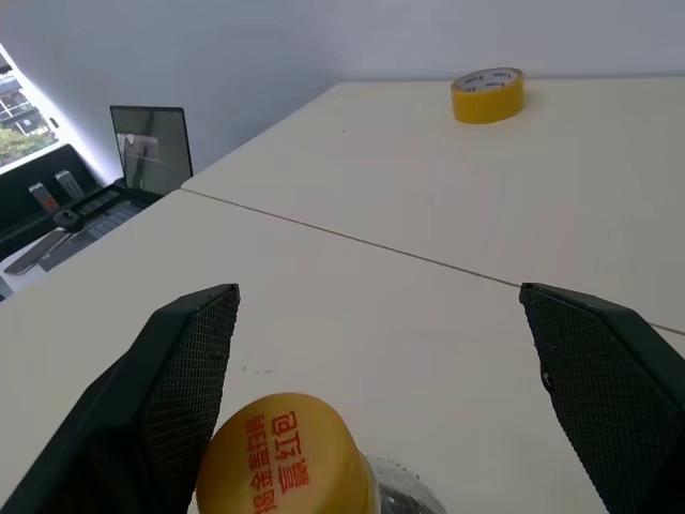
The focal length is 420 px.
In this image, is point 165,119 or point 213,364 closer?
point 213,364

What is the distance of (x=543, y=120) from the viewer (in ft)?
1.538

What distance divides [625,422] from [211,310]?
0.075 m

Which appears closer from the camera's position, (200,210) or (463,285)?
(463,285)

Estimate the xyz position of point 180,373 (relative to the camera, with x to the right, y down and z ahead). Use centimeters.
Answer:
(-2.6, 1.9, 6.8)

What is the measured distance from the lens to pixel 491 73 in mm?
516

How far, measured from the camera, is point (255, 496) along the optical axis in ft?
0.233

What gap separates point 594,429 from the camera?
0.244ft

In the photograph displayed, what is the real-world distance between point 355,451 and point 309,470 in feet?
0.037

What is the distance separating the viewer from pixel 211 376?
82 millimetres

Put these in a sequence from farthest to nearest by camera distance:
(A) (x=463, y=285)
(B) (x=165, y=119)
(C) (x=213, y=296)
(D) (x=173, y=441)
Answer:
(B) (x=165, y=119) → (A) (x=463, y=285) → (C) (x=213, y=296) → (D) (x=173, y=441)

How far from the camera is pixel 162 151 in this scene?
855mm

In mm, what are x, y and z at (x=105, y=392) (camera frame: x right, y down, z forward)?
(-33, 19, 60)

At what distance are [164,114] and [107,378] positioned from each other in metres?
0.859

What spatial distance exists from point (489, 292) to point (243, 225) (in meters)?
0.284

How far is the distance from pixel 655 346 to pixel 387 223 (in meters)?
0.334

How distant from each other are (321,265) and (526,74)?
0.412 metres

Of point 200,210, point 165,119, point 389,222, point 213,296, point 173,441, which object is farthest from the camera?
point 165,119

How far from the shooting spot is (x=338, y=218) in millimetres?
426

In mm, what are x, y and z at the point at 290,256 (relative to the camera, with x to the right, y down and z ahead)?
(-45, -1, 401)

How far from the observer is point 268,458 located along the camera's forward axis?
7.5cm

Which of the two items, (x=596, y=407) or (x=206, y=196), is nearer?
(x=596, y=407)

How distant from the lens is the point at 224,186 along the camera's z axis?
1.872 feet
